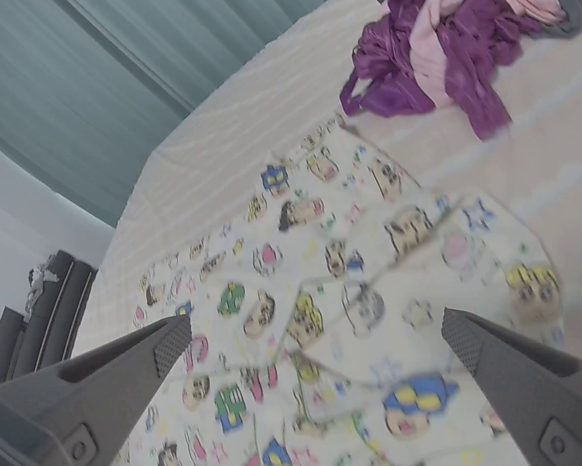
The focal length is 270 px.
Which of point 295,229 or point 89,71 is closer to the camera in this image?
point 295,229

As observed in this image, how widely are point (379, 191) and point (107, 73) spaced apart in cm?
183.3

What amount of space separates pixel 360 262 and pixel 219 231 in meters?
0.28

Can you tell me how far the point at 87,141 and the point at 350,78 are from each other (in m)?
2.05

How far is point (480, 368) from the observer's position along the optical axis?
0.07 meters

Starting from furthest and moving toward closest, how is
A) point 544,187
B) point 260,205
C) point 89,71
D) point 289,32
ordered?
1. point 89,71
2. point 289,32
3. point 260,205
4. point 544,187

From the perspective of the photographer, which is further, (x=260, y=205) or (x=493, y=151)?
(x=260, y=205)

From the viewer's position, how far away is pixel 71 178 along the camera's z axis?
1860 mm

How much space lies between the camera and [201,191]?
1.979ft

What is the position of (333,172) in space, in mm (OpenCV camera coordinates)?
(53, -74, 322)

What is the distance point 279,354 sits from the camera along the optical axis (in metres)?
0.26

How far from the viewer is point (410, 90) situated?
0.873ft

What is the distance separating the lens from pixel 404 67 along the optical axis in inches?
11.62

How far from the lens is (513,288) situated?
0.14 meters

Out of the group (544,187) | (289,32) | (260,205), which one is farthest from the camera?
(289,32)

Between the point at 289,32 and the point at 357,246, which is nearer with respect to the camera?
the point at 357,246

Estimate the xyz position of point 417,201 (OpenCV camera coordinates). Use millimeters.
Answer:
(110, -25, 217)

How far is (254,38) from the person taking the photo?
3.973ft

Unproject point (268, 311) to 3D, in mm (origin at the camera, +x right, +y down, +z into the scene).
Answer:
(-24, 86, 297)

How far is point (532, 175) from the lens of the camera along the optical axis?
0.17m

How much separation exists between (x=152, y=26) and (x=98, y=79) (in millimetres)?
514

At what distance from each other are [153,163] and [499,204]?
4.548 ft

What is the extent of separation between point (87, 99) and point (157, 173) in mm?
1055
